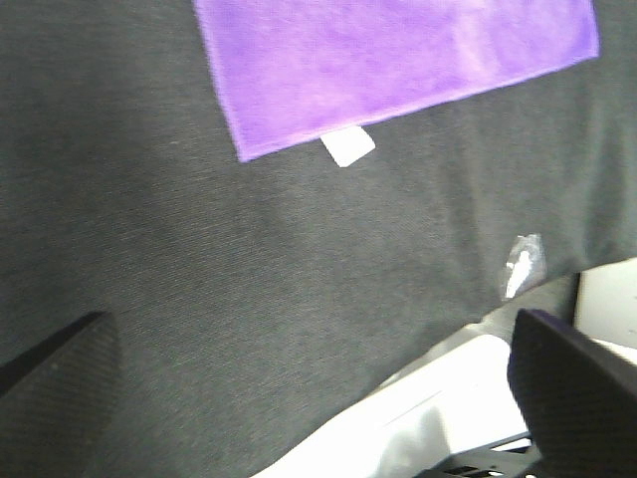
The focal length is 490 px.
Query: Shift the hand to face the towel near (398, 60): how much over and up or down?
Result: right: 2.2 inches, up: 2.1 inches
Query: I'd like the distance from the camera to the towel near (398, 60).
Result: around 12.4 inches
